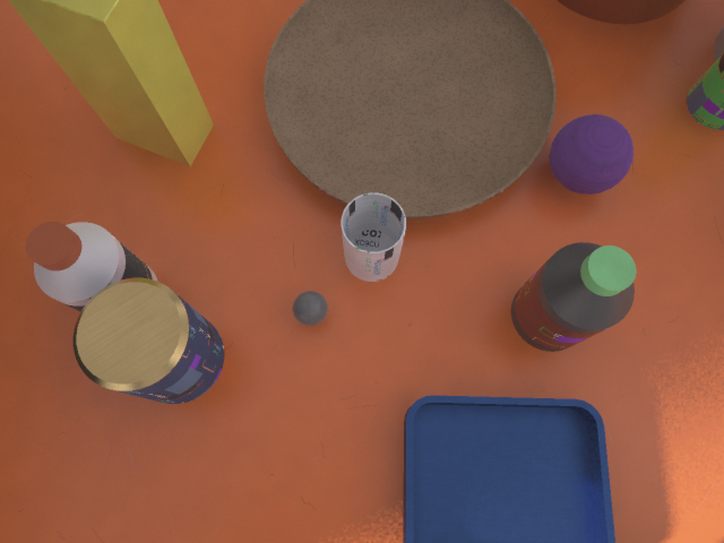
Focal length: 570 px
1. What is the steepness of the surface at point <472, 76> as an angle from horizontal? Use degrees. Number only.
0
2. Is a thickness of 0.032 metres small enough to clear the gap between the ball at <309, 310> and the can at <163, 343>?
Yes
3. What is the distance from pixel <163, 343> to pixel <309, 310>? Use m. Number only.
0.124
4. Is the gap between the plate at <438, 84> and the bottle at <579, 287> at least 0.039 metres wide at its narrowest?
Yes
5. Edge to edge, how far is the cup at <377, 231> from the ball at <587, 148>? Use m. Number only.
0.146
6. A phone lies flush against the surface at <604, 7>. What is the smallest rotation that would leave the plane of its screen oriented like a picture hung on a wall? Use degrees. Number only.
10
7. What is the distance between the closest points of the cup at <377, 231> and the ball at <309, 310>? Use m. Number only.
0.033
